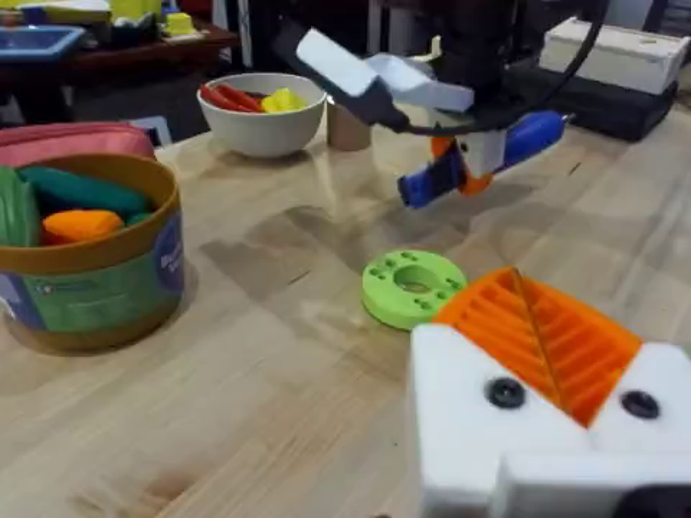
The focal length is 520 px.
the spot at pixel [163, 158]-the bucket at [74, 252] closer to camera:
The bucket at [74, 252]
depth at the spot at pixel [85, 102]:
337.9 cm
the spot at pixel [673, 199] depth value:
59.4 cm
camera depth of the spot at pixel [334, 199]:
58.3 cm
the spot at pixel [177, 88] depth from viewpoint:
364.4 cm
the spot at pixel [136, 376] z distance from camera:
37.7 cm
